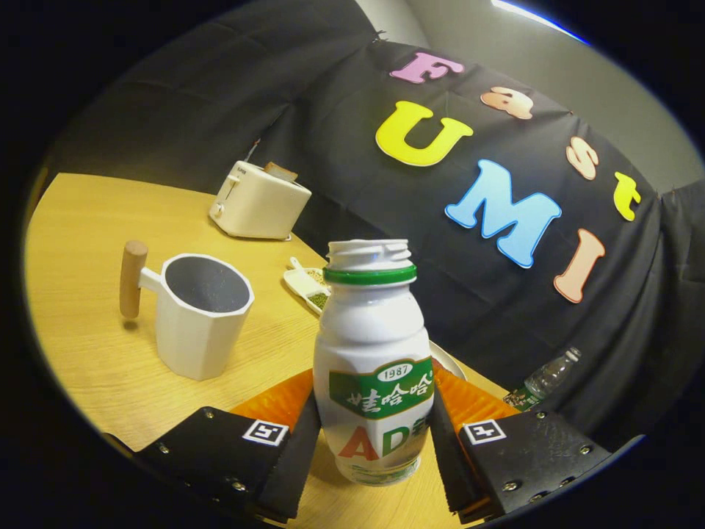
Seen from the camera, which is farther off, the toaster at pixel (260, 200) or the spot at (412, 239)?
Checking the toaster at pixel (260, 200) against the spot at (412, 239), the farther from the camera turns out to be the spot at (412, 239).
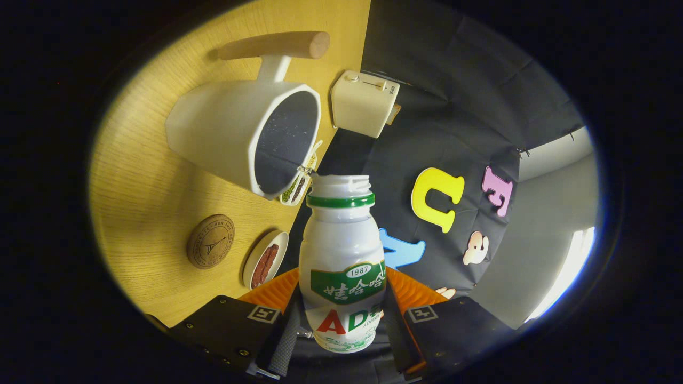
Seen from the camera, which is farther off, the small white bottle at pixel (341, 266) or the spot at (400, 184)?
Checking the small white bottle at pixel (341, 266) against the spot at (400, 184), the farther from the camera turns out to be the spot at (400, 184).
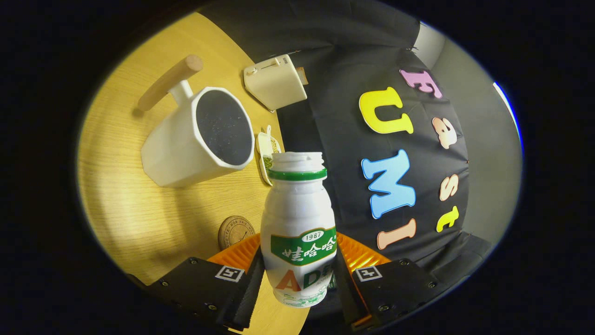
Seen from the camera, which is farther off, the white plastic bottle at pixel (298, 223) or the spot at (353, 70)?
Checking the white plastic bottle at pixel (298, 223) against the spot at (353, 70), the farther from the camera turns out to be the spot at (353, 70).
